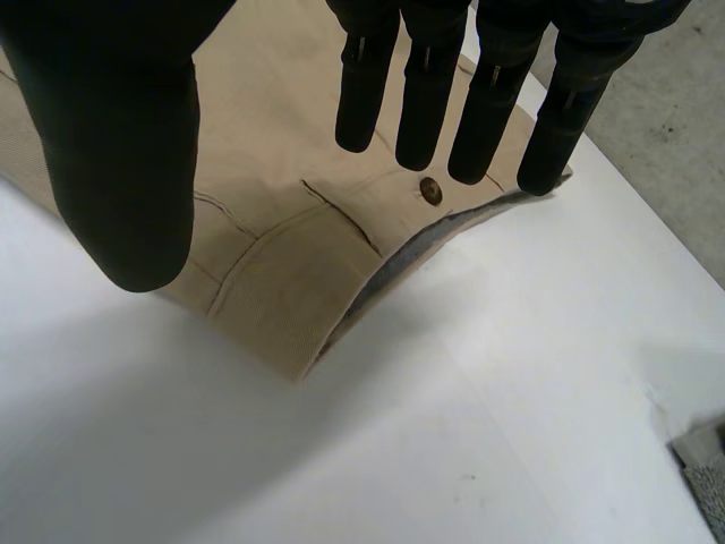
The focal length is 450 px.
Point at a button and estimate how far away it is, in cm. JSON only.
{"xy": [429, 188], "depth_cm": 27.5}
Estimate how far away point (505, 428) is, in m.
0.218
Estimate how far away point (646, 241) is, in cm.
50.8
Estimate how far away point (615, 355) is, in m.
0.314
